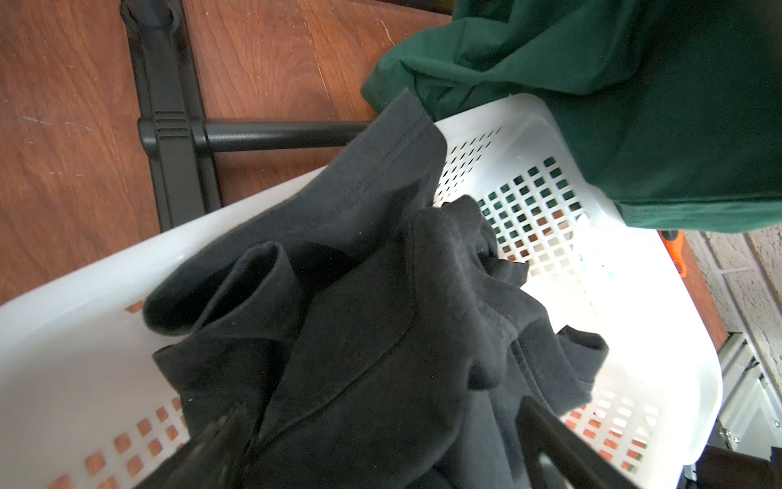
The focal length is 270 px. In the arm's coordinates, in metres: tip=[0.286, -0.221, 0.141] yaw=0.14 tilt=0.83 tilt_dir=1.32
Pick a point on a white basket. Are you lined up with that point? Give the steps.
White basket: pixel (519, 170)
Where the gripper would land if lowered vertically: (320, 370)
Error right in the image ≈ 0.154 m
Error up in the image ≈ 0.156 m
Image right, in the arm's axes = (cos(yaw), sin(yaw)) = (cos(0.14), sin(0.14)) = (0.990, 0.140)
Image up, in the arm's axes = (-sin(yaw), cos(yaw)) = (-0.140, 0.990)
Move = error right · image right + error up · image up = 0.154 · (0.990, 0.140) + 0.156 · (-0.140, 0.990) = (0.131, 0.176) m
Goal = tip + move = (0.286, -0.221) + (0.131, 0.176) = (0.417, -0.045) m
Distance to move = √(0.131² + 0.176²) = 0.219 m
Lined up (within 0.02 m)? 0.219 ≥ 0.02, so no
